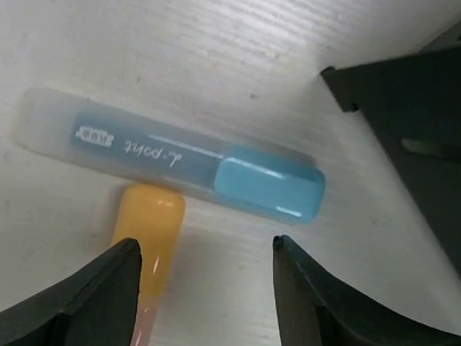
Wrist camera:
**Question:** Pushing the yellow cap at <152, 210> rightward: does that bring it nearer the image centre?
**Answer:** yes

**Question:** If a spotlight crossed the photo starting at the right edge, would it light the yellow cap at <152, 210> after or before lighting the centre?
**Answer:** after

